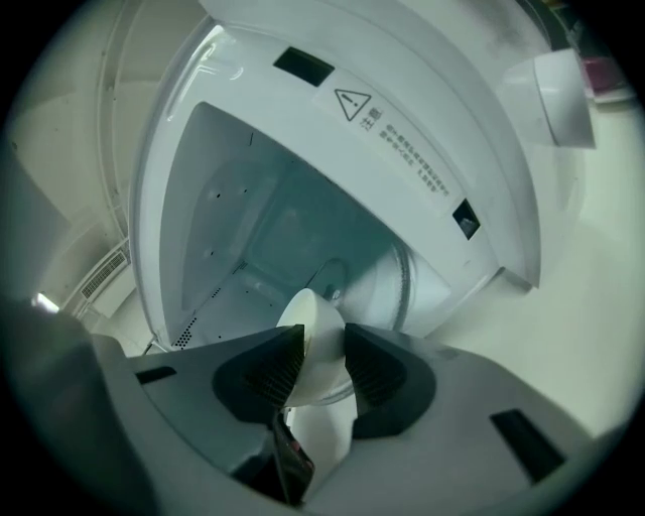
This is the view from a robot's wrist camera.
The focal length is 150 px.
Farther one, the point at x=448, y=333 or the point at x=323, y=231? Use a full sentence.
Ranking the point at x=448, y=333 and the point at x=323, y=231 by depth, the farther comes out as the point at x=323, y=231.
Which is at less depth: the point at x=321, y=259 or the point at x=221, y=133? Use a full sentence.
Looking at the point at x=321, y=259 and the point at x=221, y=133, what sits nearer the lens is the point at x=221, y=133.
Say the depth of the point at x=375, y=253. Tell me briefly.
The camera depth at the point at x=375, y=253 is 7.4in.
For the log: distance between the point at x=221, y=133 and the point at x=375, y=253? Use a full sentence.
The 3D distance between the point at x=221, y=133 and the point at x=375, y=253 comes to 7.5in.
